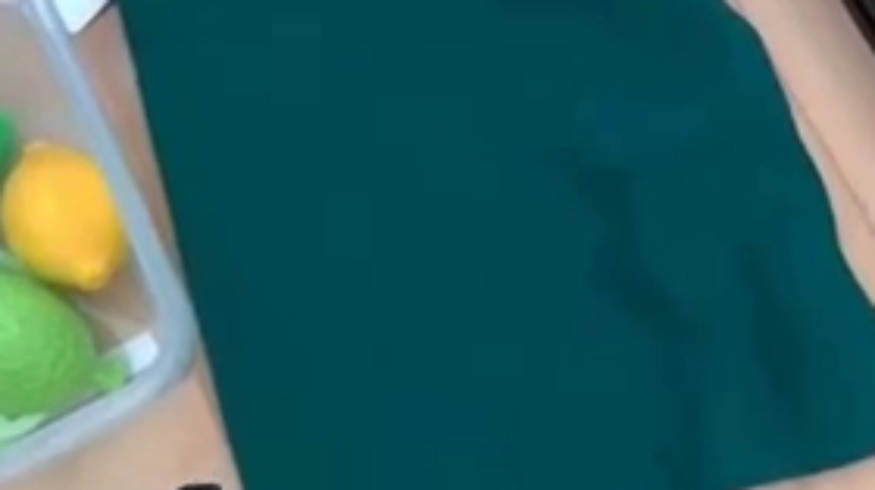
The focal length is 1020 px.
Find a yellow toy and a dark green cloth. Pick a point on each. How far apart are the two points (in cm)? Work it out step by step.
Yellow toy: pixel (57, 204), depth ≈ 34.1 cm
Dark green cloth: pixel (545, 329), depth ≈ 36.1 cm
Difference in the image plane ≈ 17.0 cm
Depth difference = 36.1 − 34.1 = 2.0 cm
Total distance = √(difference in the image plane² + depth difference²) = √(17.0² + 2.0²) = 17.1 cm
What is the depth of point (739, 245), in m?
0.36
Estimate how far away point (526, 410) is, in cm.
35.6
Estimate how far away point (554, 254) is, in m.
0.36
